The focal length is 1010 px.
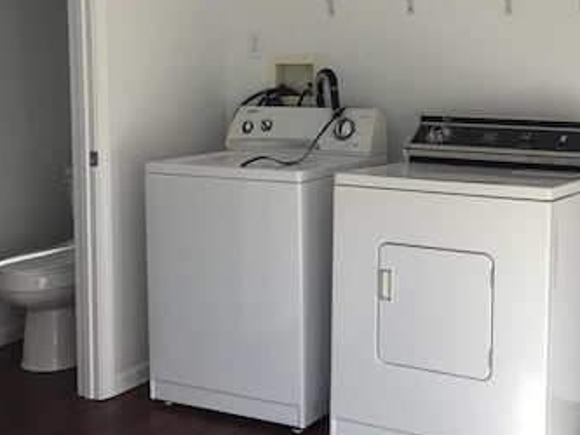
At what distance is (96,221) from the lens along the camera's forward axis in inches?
146

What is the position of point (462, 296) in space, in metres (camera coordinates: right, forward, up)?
(0.51, 3.01, -0.24)

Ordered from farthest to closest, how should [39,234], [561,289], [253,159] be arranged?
[39,234]
[253,159]
[561,289]

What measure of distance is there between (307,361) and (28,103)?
6.20 ft

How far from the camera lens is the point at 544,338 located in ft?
9.52

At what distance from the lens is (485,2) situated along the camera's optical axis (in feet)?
11.8

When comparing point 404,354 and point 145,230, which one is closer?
point 404,354

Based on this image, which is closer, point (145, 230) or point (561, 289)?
point (561, 289)

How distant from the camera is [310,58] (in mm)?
4036

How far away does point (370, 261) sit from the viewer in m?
3.16

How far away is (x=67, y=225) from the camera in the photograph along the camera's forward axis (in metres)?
4.73

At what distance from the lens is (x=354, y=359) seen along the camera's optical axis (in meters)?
3.25

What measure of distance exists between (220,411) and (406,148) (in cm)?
112

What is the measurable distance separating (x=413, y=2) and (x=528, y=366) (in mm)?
1509

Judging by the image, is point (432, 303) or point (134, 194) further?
point (134, 194)

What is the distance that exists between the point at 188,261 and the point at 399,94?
3.39ft

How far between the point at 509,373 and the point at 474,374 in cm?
11

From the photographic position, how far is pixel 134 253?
3.86 m

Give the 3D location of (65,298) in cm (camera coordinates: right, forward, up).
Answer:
(-87, 403, -31)

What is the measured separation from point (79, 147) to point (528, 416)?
1823 mm

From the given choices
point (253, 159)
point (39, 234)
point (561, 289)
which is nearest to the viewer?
point (561, 289)

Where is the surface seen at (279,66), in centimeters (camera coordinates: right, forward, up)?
(-4, 411, 61)

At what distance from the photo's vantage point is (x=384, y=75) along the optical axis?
3886 mm
